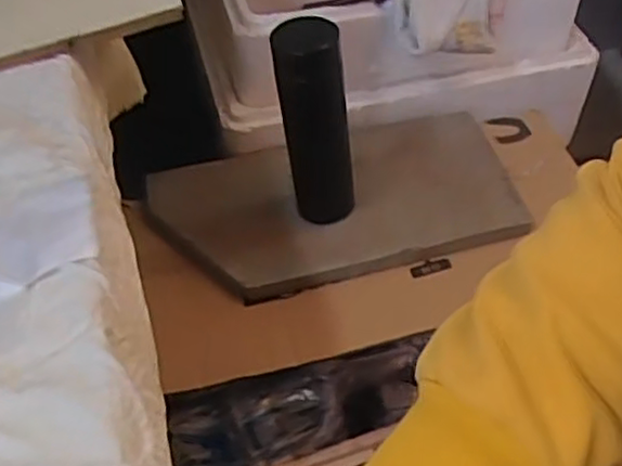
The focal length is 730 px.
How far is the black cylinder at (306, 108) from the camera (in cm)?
71.6
